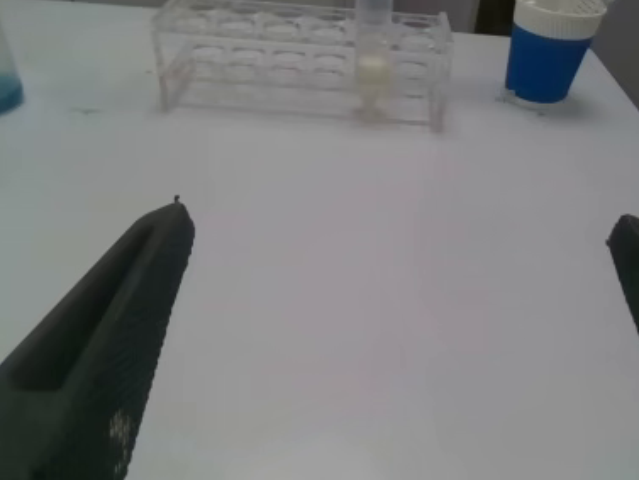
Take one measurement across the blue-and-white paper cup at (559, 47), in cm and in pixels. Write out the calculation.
Physical size ≈ 6.3 cm
Edge pixels: (512, 42), (586, 51)
Size in the image = √((586 − 512)² + (51 − 42)²) = 75 px
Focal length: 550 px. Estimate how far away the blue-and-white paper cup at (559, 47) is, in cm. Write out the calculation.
Distance = focal length × physical size / size in the image = 550 × 6.3 / 75 = 46.2 cm
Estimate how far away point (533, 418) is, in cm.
26.3
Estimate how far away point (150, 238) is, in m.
0.10
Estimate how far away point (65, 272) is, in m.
0.32
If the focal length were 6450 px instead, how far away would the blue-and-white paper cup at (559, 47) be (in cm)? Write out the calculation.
Distance = focal length × physical size / size in the image = 6450 × 6.3 / 75 = 541.8 cm
